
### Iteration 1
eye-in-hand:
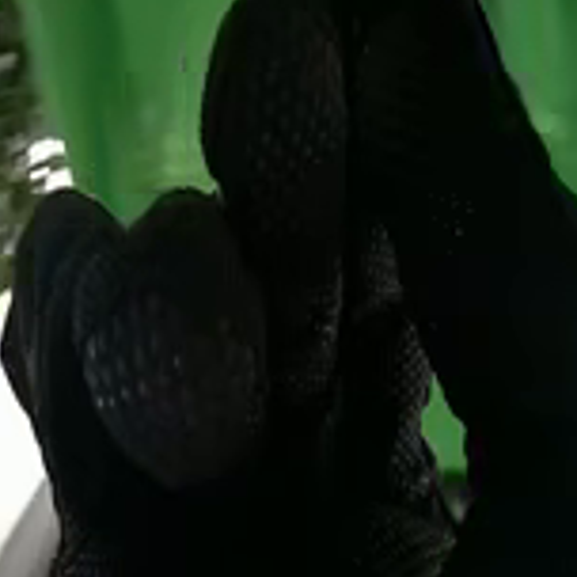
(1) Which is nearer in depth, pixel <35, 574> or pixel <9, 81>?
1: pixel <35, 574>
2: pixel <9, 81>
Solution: 2
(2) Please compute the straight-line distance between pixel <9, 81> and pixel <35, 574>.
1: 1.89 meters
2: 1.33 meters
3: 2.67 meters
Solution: 1
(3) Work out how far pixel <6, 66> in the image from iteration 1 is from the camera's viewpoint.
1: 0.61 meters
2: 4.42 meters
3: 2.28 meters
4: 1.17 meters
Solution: 3
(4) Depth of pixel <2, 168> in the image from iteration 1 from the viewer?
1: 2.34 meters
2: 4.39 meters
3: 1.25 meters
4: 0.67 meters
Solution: 1

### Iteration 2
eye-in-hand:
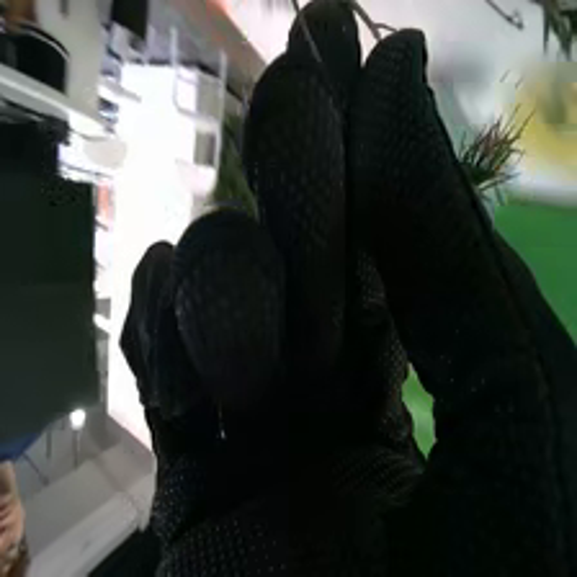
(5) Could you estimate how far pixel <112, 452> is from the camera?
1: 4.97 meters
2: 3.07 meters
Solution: 2

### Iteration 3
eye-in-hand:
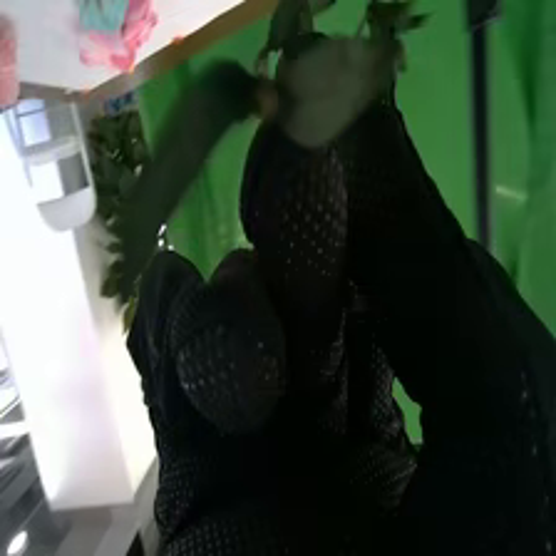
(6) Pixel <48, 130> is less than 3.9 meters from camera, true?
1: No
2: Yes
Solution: 2

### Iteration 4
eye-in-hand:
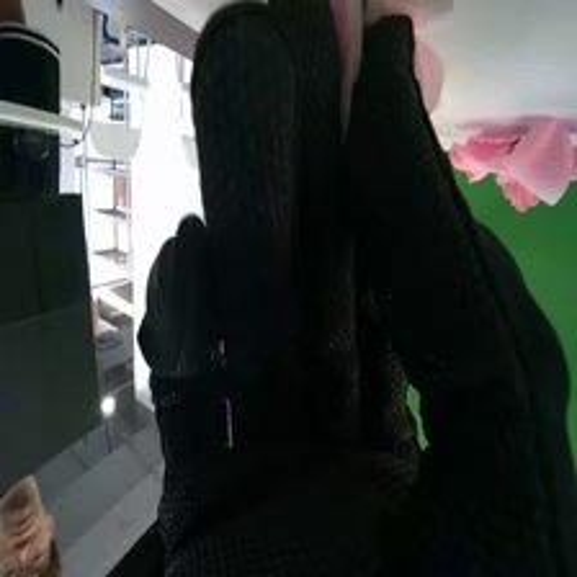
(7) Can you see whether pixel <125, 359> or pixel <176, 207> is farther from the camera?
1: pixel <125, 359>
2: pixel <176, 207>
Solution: 1

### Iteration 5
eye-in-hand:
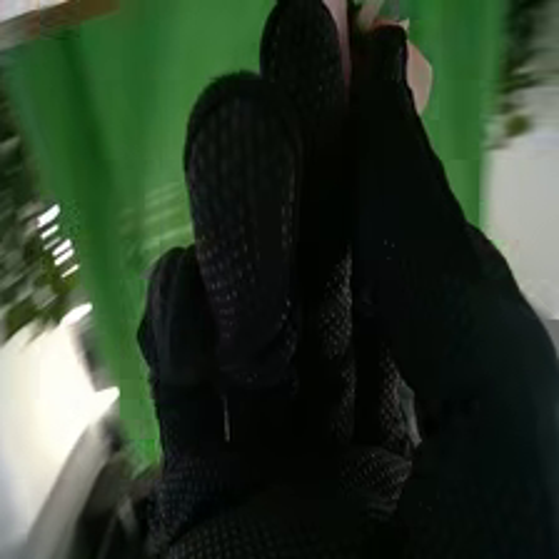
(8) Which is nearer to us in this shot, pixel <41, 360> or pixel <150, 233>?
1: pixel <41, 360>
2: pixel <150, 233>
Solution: 2
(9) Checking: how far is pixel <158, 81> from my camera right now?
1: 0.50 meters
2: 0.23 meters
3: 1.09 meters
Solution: 3
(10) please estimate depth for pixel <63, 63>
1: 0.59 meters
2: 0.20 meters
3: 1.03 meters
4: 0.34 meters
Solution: 3

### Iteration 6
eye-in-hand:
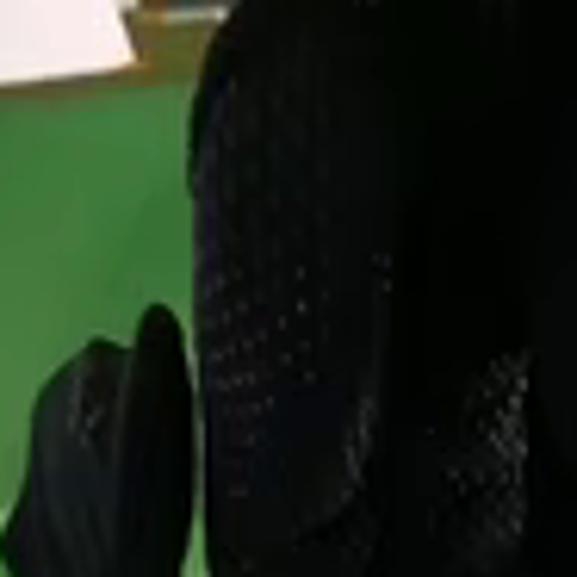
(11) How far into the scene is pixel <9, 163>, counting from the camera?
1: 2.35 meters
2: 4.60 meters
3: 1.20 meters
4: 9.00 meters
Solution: 3
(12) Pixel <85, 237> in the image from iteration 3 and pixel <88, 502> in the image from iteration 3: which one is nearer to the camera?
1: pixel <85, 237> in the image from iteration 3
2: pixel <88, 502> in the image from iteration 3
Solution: 1
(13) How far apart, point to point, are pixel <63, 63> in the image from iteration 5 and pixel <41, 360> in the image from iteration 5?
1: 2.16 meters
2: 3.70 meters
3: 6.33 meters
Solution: 1
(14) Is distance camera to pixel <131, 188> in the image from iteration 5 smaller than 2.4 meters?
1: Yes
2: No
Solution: 1
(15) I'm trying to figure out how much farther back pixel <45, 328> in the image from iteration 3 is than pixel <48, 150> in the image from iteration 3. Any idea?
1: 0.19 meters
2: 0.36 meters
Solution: 2
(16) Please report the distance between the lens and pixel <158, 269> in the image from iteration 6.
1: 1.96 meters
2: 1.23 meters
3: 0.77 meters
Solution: 2
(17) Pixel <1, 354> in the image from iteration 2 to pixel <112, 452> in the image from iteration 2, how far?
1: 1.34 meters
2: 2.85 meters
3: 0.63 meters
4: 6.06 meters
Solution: 2
